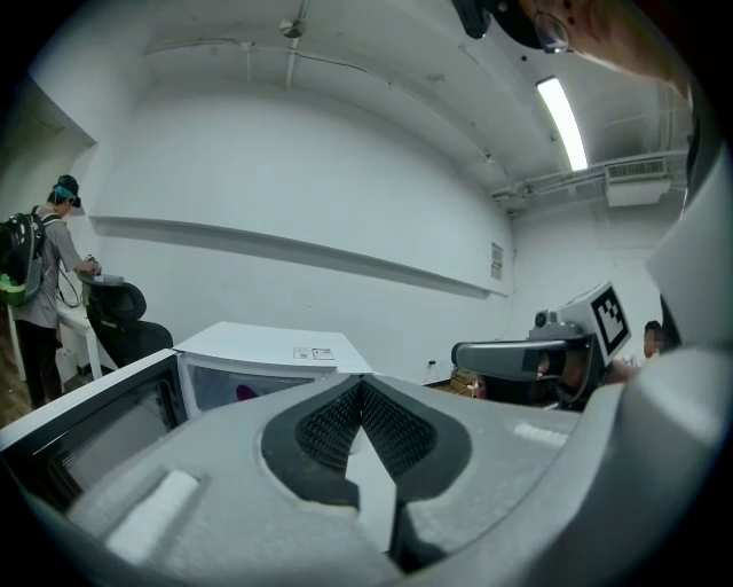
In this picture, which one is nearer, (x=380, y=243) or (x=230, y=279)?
(x=230, y=279)

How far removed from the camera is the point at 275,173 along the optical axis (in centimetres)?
111.6

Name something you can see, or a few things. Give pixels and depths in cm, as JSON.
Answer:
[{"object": "eggplant", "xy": [246, 392], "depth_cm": 40.0}]

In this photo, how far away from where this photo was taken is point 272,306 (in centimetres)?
128.4

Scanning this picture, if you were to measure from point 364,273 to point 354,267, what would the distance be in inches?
4.46

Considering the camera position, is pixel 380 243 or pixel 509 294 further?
pixel 509 294

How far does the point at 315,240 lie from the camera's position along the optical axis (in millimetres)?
1272

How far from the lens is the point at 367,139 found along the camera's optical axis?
54.76 inches

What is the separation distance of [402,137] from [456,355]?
2.26m

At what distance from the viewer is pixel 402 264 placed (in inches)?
62.73

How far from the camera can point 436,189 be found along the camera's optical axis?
1756 millimetres

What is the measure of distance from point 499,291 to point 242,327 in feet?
10.69

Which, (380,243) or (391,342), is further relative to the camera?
(391,342)

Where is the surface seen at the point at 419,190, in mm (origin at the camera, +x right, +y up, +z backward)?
(593, 1024, -1655)

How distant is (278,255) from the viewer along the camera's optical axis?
129.2 cm

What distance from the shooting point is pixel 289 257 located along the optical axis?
132.4 centimetres

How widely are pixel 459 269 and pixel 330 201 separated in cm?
164.9

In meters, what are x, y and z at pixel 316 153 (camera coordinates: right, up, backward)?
(-0.400, 1.137, -1.224)
